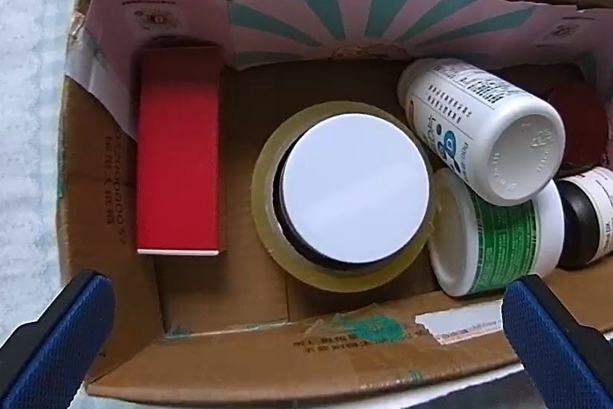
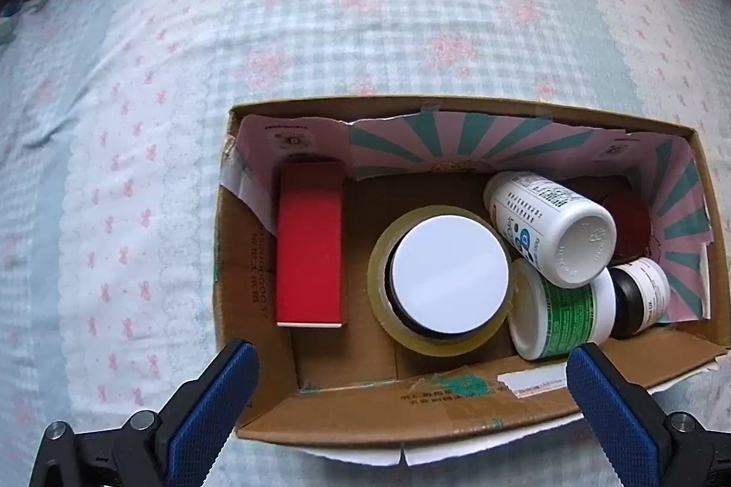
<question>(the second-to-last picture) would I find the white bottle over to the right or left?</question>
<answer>right</answer>
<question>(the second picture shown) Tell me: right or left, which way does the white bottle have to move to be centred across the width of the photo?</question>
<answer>left</answer>
